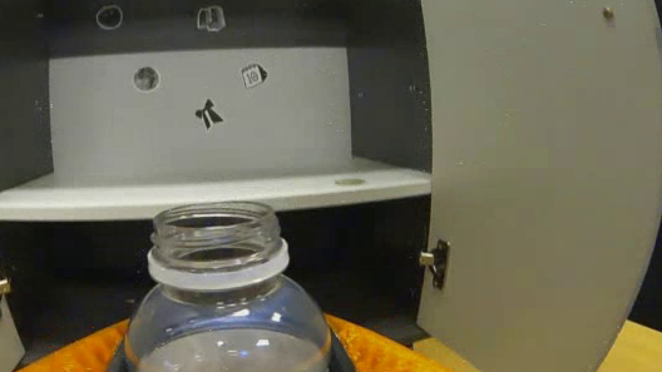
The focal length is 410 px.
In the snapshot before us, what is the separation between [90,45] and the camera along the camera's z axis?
491 millimetres

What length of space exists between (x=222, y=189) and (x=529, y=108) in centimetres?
29.5

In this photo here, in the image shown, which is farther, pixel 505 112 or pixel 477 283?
pixel 477 283

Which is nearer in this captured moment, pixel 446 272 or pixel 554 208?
pixel 554 208

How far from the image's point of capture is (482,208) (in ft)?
1.168

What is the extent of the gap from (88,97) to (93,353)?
53.3 centimetres

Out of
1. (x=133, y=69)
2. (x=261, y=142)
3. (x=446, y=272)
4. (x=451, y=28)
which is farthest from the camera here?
(x=261, y=142)

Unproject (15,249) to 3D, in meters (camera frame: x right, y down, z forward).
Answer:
(-0.333, 0.091, 0.339)

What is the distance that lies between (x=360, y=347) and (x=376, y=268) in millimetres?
454

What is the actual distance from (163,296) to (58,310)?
474mm

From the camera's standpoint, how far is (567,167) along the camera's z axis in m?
0.257

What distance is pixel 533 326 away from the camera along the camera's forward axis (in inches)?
11.28

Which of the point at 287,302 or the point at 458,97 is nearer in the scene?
the point at 287,302

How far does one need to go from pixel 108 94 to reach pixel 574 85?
1.909 ft

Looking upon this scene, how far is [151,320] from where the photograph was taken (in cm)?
10.2

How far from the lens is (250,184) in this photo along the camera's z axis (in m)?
0.428

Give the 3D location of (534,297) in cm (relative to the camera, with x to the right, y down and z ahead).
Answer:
(17.1, 10.5, 28.9)

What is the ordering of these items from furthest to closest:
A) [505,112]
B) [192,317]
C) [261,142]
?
[261,142] → [505,112] → [192,317]

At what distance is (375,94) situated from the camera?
0.561 m

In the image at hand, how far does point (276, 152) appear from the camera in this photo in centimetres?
63.5

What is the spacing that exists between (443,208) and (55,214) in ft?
1.228

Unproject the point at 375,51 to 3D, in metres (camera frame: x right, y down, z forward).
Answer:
(0.068, -0.207, 0.534)

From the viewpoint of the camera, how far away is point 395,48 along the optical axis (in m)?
0.478
